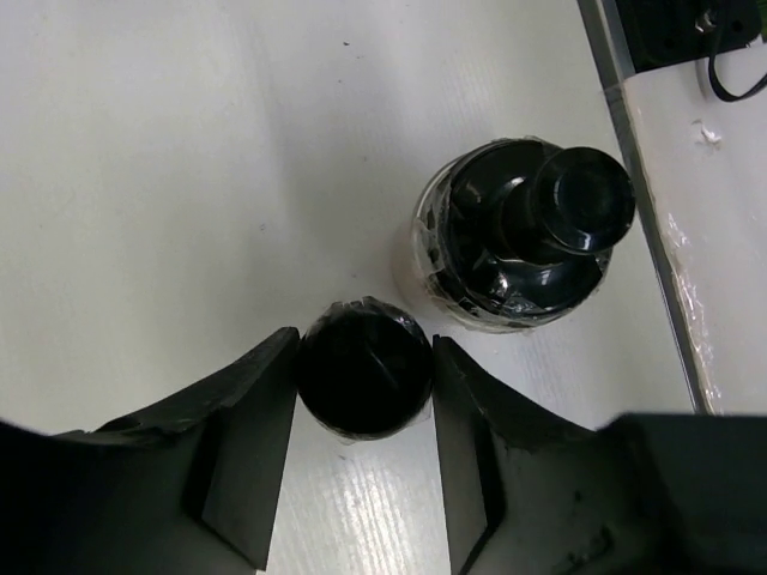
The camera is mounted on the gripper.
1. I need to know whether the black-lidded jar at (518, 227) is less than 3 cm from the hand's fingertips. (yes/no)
No
